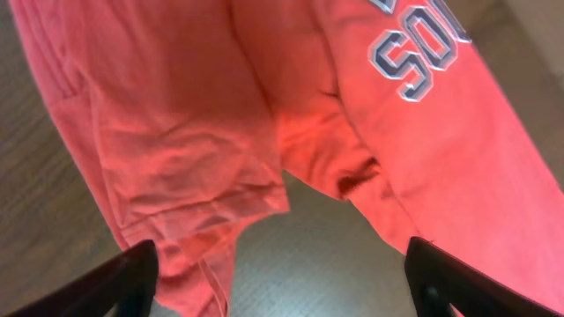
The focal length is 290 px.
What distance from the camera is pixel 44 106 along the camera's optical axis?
0.609 feet

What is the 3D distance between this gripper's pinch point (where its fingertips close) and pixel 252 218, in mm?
86

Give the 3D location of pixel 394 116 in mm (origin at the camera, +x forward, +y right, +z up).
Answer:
(202, 81, 29)

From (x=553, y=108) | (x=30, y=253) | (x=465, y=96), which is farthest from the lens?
(x=553, y=108)

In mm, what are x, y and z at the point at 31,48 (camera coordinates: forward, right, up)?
(183, -160, 70)

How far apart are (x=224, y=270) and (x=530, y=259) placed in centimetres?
23.3

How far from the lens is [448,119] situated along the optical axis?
208 millimetres

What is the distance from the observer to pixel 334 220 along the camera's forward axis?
0.210m

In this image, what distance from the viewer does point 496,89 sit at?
21.7cm

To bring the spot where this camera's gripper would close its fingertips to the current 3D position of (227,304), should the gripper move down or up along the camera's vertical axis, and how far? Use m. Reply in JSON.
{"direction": "down", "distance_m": 0.066}

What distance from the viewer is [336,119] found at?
0.203 metres

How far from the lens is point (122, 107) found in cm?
18.4

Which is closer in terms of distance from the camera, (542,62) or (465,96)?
(465,96)

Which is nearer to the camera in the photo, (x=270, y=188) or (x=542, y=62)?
(x=270, y=188)

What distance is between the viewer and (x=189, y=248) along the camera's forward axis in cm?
18.2

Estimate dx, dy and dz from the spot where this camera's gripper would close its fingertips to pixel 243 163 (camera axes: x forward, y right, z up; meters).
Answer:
(0.092, -0.023, 0.031)

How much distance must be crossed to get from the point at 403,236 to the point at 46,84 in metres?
0.266

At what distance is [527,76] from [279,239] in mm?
246

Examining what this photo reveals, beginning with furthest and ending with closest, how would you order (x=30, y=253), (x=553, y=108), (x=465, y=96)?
(x=553, y=108) → (x=465, y=96) → (x=30, y=253)

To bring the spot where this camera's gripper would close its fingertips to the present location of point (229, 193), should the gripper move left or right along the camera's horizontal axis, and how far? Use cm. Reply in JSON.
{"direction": "left", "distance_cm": 3.1}

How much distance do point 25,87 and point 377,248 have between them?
0.267 meters

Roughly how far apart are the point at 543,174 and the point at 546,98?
0.067 m

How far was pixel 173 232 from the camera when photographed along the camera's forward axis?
0.589 ft

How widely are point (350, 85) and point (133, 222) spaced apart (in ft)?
0.559

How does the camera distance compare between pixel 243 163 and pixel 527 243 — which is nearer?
pixel 243 163

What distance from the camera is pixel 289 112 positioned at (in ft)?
0.653

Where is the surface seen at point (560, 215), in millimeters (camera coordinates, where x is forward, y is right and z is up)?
(226, 223, -46)
